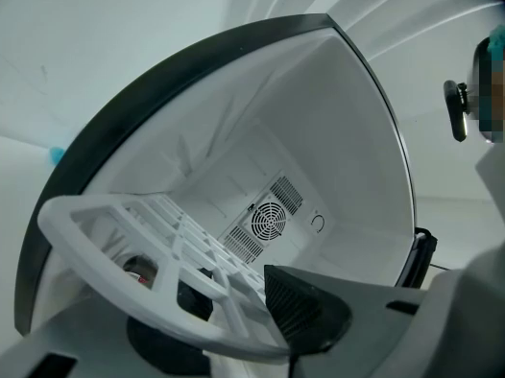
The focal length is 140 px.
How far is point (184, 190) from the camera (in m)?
0.248
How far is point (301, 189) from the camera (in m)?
0.303
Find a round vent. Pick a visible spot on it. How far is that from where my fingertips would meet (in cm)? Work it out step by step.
Where the fingertips would meet: at (247, 259), depth ≈ 11.0 cm
Round vent: at (269, 221), depth ≈ 28.7 cm
Ahead = object depth - fingertip depth = 28.7 - 11.0 = 17.7 cm
Right of the fingertips ≈ 5.8 cm
Down from the fingertips ≈ 0.4 cm
Distance = sqrt(ahead^2 + right^2 + down^2) = sqrt(17.7^2 + 5.8^2 + 0.4^2) = 18.6 cm
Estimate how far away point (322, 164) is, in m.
0.241
